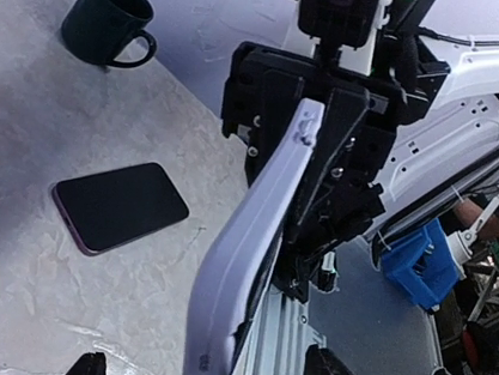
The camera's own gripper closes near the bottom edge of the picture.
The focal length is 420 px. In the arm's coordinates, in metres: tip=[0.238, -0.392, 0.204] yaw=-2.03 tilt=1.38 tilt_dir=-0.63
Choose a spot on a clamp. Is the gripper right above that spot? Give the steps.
Clamp: at (250, 245)
Spot straight below the gripper: (206, 370)
Error right in the picture ≈ -0.009 m, after correcting for the viewing angle (in raw pixels, the point is right of the landing spot)
Error up in the picture ≈ 0.020 m
Picture right, in the arm's axes = (cos(yaw), sin(yaw)) = (cos(-2.03), sin(-2.03)) = (-0.443, -0.896)
Picture up, in the arm's axes = (-sin(yaw), cos(yaw)) = (0.896, -0.443)
Move = error right * picture right + error up * picture up = -0.009 * (-0.443, -0.896) + 0.020 * (0.896, -0.443) = (0.022, -0.001) m
Target = tip + move = (0.238, -0.392) + (0.022, -0.001) = (0.260, -0.393) m
Distance to move = sqrt(0.022^2 + (-0.001)^2) = 0.022 m
Lined up (within 0.02 m)? 0.022 >= 0.02, so no
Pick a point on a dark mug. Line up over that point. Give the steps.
Dark mug: at (105, 19)
Spot straight below the gripper: (206, 370)
Error right in the picture ≈ -0.033 m
Error up in the picture ≈ 0.412 m
Picture right, in the arm's axes = (cos(yaw), sin(yaw)) = (cos(-2.03), sin(-2.03)) = (-0.443, -0.896)
Picture up, in the arm's axes = (-sin(yaw), cos(yaw)) = (0.896, -0.443)
Move = error right * picture right + error up * picture up = -0.033 * (-0.443, -0.896) + 0.412 * (0.896, -0.443) = (0.384, -0.153) m
Target = tip + move = (0.238, -0.392) + (0.384, -0.153) = (0.622, -0.545) m
Distance to move = sqrt(0.384^2 + (-0.153)^2) = 0.413 m
Already lined up (within 0.02 m)? 0.413 >= 0.02, so no
